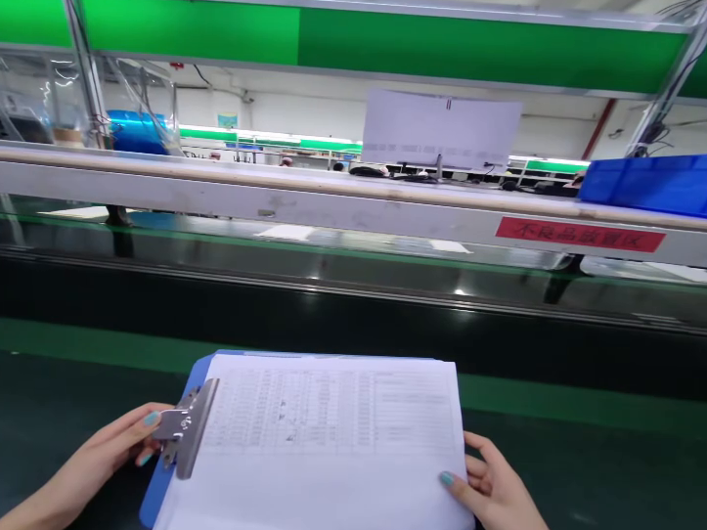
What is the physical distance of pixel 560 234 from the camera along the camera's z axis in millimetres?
338

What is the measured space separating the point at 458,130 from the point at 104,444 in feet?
3.709

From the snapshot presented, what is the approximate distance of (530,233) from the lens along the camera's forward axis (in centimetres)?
33.8

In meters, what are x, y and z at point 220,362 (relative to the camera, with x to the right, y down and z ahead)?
(-0.169, 0.165, 0.392)

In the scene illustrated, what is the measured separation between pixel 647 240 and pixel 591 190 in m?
0.321

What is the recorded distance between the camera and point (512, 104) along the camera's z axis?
93.2 cm

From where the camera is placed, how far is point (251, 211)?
1.139 ft

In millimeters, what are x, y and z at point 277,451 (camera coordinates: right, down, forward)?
(-84, 271, 342)

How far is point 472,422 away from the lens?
1.601 feet

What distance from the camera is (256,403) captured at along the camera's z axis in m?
0.366

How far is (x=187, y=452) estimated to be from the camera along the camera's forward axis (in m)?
0.333

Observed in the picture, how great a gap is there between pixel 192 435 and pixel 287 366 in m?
0.131

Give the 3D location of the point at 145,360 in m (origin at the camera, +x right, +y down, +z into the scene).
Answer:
(-0.389, 0.237, 0.575)

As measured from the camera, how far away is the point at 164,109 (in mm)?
2705

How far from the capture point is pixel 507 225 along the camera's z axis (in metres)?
0.334

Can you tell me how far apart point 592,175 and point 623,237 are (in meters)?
0.348
